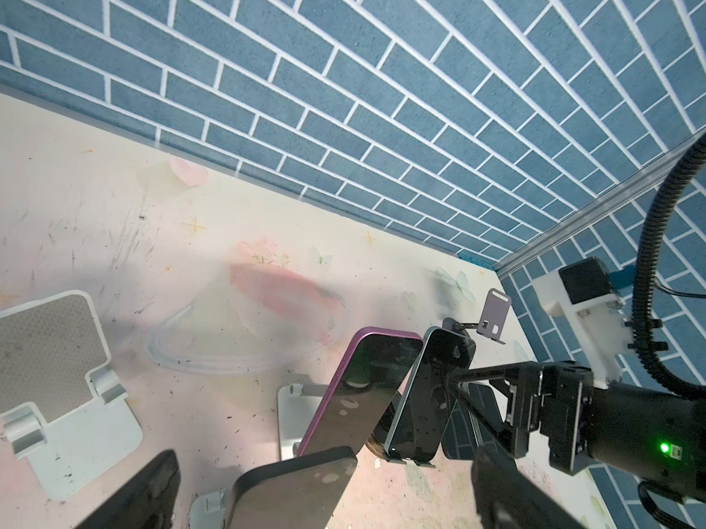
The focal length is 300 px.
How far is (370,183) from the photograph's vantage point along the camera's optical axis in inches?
22.60

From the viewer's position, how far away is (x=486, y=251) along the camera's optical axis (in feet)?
2.669

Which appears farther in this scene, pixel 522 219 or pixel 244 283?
pixel 522 219

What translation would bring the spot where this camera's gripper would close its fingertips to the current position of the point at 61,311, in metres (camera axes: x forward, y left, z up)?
(0.072, 0.169, 0.030)

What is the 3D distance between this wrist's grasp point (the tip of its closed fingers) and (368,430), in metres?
0.212

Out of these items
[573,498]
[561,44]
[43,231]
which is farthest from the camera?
[573,498]

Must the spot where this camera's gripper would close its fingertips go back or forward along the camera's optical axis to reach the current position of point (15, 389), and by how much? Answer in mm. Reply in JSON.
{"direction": "forward", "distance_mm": 66}

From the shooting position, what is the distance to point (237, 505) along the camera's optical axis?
0.125m

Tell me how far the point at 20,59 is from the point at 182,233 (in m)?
0.266

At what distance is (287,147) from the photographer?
486mm

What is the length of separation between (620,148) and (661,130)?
58 millimetres

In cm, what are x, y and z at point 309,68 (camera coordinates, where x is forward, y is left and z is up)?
(40.6, 6.1, 24.2)

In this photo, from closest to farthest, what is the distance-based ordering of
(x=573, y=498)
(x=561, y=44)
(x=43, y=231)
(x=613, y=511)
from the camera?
(x=43, y=231), (x=561, y=44), (x=573, y=498), (x=613, y=511)

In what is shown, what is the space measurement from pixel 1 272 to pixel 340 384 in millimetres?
317

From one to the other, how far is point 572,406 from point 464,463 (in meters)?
0.283

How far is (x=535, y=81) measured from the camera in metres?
0.481

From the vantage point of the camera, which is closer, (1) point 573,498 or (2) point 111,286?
(2) point 111,286

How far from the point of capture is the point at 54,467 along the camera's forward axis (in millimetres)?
194

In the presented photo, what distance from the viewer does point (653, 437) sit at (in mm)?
190

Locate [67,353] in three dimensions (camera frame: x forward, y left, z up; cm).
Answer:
(17.5, 18.8, -5.5)

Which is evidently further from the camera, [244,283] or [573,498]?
[573,498]

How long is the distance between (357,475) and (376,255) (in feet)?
1.125

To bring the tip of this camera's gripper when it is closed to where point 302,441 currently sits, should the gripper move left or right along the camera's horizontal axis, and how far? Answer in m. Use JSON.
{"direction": "left", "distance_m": 0.036}

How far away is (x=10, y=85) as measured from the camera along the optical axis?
1.134 ft

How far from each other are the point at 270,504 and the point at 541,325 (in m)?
0.815

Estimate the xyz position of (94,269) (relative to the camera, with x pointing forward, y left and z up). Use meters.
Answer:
(0.282, 0.267, -0.004)

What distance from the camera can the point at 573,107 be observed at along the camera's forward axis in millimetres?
528
